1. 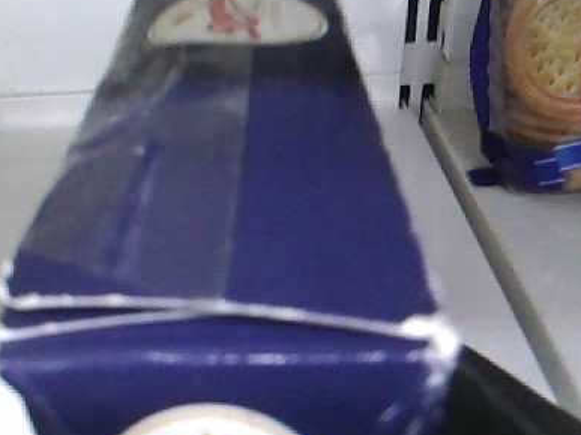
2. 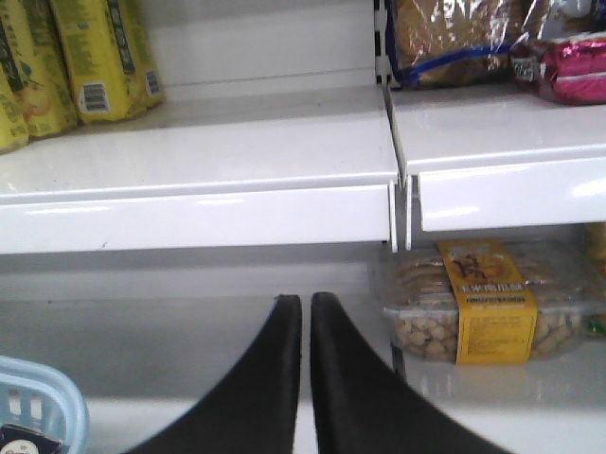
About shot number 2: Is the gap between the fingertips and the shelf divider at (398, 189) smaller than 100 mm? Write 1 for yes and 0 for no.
0
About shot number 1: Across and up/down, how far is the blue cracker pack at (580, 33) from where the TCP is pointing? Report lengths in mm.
right: 137 mm; up: 37 mm
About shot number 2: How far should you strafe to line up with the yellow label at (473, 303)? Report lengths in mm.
right: 175 mm
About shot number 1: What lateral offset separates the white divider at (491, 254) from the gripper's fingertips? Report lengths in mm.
right: 112 mm
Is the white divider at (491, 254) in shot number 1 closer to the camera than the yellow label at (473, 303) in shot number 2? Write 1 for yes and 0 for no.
1
